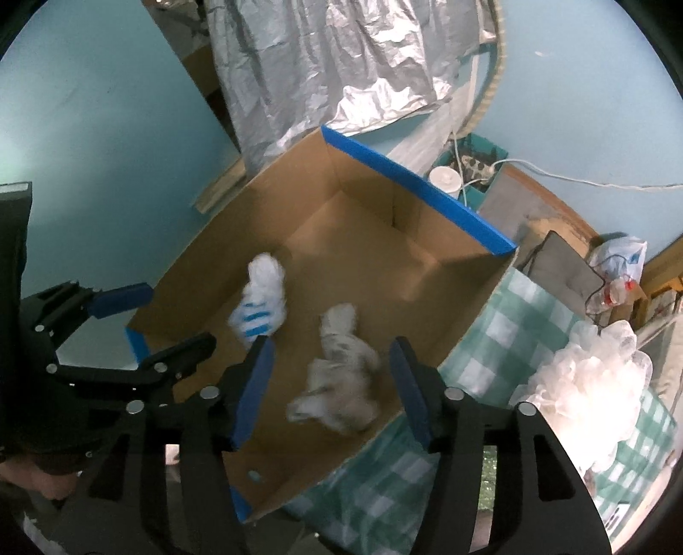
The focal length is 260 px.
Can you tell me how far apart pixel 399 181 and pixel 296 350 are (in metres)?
0.204

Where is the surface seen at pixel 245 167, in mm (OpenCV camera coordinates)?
(-118, -150, 330)

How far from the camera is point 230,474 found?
6.66 inches

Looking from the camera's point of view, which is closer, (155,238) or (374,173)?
(374,173)

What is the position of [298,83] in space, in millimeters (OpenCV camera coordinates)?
(-46, -275, 301)

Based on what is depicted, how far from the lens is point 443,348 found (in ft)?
0.612

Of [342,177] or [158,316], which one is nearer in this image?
[158,316]

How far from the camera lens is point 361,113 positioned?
0.390m

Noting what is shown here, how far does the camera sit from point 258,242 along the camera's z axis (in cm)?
29.9

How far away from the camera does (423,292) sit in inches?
10.76

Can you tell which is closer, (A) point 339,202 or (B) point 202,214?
(A) point 339,202

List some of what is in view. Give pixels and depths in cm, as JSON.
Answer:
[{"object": "green checked cloth", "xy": [512, 325], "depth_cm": 23.8}, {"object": "grey plush", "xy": [342, 376], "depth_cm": 21.1}, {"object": "blue-striped plush", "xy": [263, 299], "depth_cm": 24.8}, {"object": "box", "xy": [448, 308], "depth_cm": 26.1}]

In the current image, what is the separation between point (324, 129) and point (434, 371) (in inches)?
9.83

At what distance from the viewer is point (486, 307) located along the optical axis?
0.252 meters

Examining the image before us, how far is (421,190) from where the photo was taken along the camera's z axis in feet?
0.674

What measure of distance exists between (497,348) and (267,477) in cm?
27.7

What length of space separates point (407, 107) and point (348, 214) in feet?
0.812

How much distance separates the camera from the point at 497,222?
0.983m
